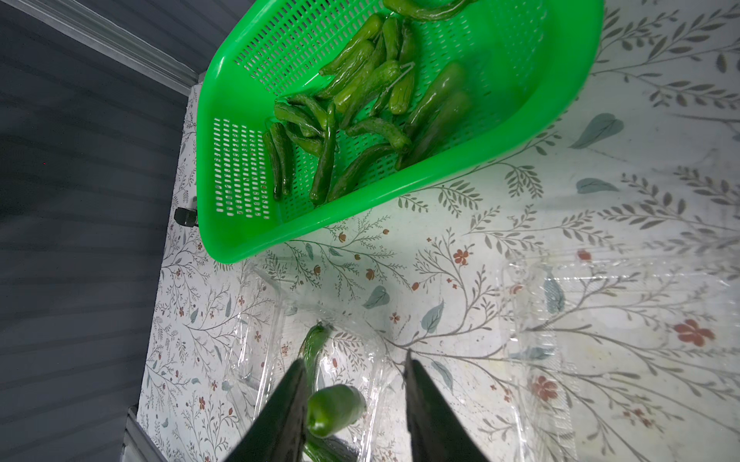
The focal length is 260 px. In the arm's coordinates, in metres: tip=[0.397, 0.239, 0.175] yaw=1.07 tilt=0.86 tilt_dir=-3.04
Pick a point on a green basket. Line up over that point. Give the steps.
Green basket: at (522, 45)
Spot straight below the gripper: (359, 374)
Offset right in the picture ≈ 0.069 m
Offset up in the picture ≈ 0.197 m
Picture right, in the arm's axes = (cos(yaw), sin(yaw)) = (cos(1.07), sin(1.07)) = (0.480, 0.877)
Picture up, in the arm's axes = (-sin(yaw), cos(yaw)) = (-0.877, 0.480)
Move = offset right × picture right + offset up × picture up = 0.069 × (0.480, 0.877) + 0.197 × (-0.877, 0.480) = (-0.140, 0.155) m
Goal = tip + move = (0.397, 0.239) + (-0.140, 0.155) = (0.257, 0.394) m
Length of the move = √((-0.140)² + 0.155²) = 0.209 m
Already lined up (within 0.02 m)? 0.209 ≥ 0.02, so no
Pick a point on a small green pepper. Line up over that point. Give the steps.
Small green pepper: at (322, 414)
Spot straight below the gripper: (359, 374)
Offset right in the picture ≈ -0.073 m
Offset up in the picture ≈ -0.052 m
Picture right, in the arm's axes = (cos(yaw), sin(yaw)) = (cos(1.07), sin(1.07)) = (0.480, 0.877)
Picture up, in the arm's axes = (-sin(yaw), cos(yaw)) = (-0.877, 0.480)
Move = offset right × picture right + offset up × picture up = -0.073 × (0.480, 0.877) + (-0.052) × (-0.877, 0.480) = (0.011, -0.089) m
Goal = tip + move = (0.397, 0.239) + (0.011, -0.089) = (0.408, 0.150) m
Length of the move = √(0.011² + (-0.089)²) = 0.090 m
Already lined up (within 0.02 m)? 0.090 ≥ 0.02, so no
